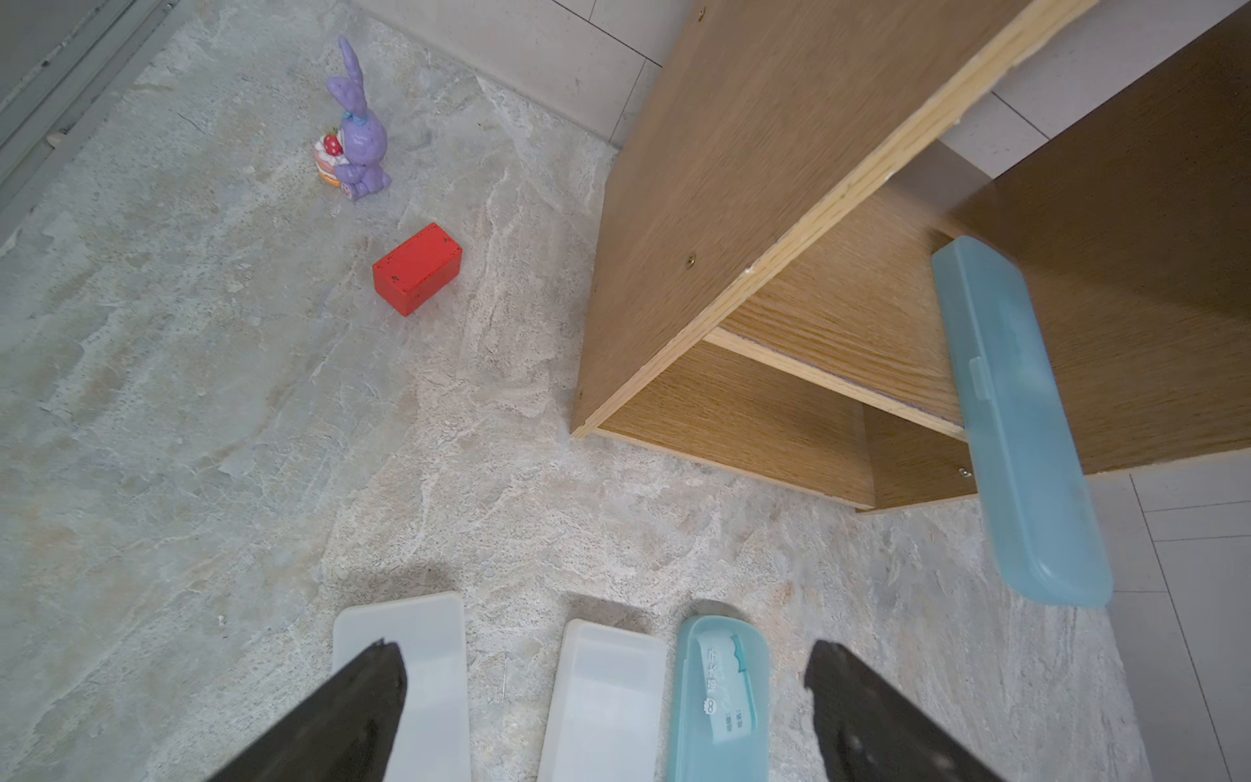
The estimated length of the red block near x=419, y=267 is 0.062 m.
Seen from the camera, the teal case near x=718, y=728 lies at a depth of 0.299 m.
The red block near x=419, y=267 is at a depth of 0.300 m.
